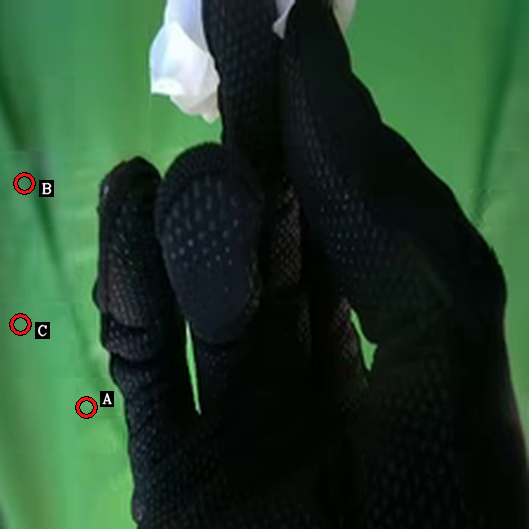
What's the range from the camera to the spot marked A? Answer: Maybe 715 millimeters.
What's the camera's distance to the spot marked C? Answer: The spot marked C sits about 649 millimeters away.
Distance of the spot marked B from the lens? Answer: Roughly 605 millimeters from the viewpoint.
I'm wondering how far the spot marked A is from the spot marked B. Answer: My estimate is 347 millimeters.
